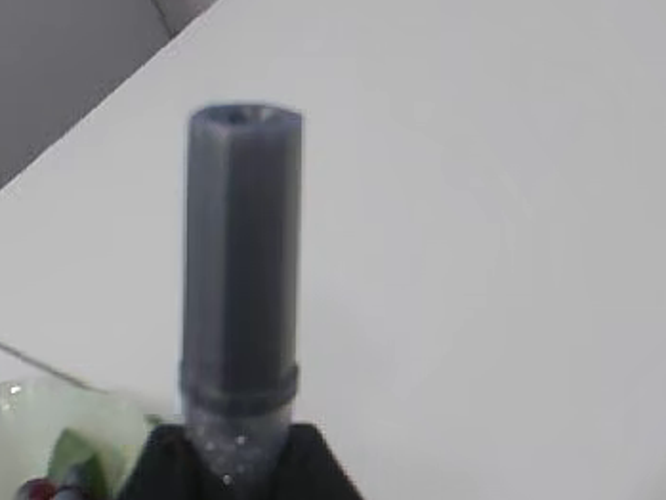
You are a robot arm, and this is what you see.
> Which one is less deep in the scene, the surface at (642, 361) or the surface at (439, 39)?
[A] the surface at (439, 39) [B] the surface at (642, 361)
[B]
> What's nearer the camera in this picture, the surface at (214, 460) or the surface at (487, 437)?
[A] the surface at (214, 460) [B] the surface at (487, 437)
[A]
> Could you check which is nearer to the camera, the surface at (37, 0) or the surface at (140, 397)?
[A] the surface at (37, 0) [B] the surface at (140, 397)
[B]
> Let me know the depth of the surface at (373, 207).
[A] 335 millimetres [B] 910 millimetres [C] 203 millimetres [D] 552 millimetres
[D]
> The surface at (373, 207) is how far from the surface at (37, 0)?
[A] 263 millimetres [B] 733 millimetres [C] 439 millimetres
[B]
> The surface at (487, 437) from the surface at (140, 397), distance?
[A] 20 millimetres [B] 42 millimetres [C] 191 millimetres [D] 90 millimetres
[C]
